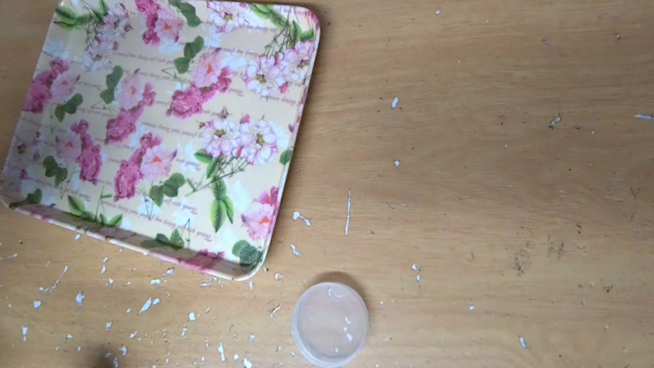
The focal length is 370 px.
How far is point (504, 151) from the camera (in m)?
0.260
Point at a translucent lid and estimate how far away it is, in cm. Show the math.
Location: (331, 309)
Edge pixels: (292, 324), (368, 324)
Size in pixels = 368 - 292 = 76 px
Actual size ≈ 5.6 cm
Depth = focal length × actual size / size in pixels = 370 × 5.6 / 76 = 27.3 cm
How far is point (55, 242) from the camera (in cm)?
35.8
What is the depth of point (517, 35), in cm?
27.0
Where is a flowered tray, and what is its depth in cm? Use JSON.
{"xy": [150, 156], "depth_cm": 33.7}
